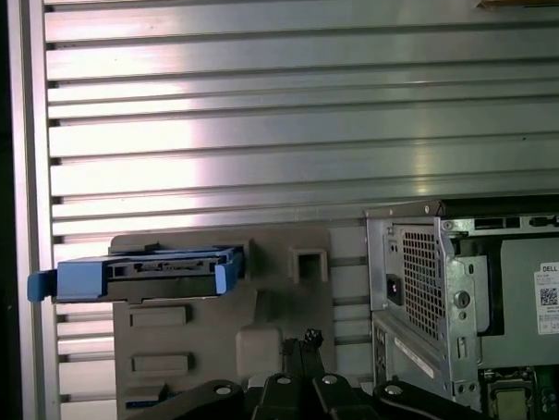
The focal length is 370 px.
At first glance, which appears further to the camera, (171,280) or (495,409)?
(495,409)

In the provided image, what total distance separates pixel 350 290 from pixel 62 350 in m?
0.30

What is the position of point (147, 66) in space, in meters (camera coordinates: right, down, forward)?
(-0.136, -0.148, 0.375)

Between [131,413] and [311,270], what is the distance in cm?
22.1

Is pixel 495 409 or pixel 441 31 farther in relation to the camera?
pixel 441 31

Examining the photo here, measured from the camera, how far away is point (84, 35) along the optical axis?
0.37m

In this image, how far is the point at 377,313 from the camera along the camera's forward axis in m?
0.35

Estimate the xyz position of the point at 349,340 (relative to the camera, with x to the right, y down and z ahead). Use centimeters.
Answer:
(7.1, 13.3, 37.0)

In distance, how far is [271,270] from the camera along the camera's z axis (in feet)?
1.20

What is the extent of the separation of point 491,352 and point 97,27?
446 mm

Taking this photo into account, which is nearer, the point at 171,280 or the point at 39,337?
the point at 171,280

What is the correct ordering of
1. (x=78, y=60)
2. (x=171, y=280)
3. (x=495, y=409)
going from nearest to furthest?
1. (x=171, y=280)
2. (x=495, y=409)
3. (x=78, y=60)

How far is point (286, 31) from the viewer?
1.244 ft

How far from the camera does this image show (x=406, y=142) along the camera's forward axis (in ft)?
1.25

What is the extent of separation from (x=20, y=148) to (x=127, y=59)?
14.1 cm

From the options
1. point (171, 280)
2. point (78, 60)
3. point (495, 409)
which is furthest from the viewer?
point (78, 60)

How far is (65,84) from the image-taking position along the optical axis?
373 millimetres

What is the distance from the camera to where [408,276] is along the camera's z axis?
29.9 centimetres

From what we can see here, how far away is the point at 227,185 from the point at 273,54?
0.14 meters

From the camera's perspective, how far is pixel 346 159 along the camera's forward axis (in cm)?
37.7

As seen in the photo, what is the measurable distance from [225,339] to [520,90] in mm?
402

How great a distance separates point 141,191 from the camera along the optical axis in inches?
14.60

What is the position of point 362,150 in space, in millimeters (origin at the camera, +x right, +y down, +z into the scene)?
(86, -62, 378)
